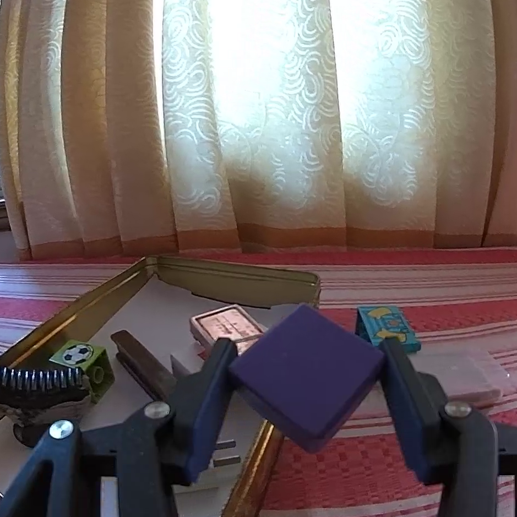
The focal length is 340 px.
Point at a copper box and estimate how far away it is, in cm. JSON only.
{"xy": [228, 323], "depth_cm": 23.2}
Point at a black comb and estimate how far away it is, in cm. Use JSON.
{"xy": [36, 378], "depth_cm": 15.0}
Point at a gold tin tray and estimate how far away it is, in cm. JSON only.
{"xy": [76, 320], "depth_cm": 23.9}
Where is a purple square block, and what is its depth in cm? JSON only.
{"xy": [306, 369], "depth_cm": 10.1}
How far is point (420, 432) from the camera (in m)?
0.070
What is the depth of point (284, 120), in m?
0.428
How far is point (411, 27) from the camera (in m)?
0.376
